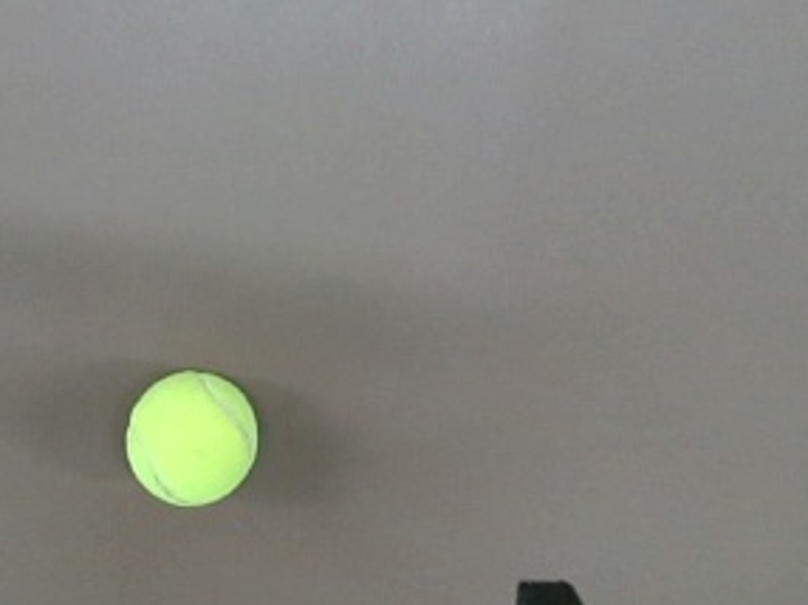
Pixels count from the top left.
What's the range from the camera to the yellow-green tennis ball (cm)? ~52.3 centimeters.
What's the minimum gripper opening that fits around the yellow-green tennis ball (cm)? ~6.1 centimeters.
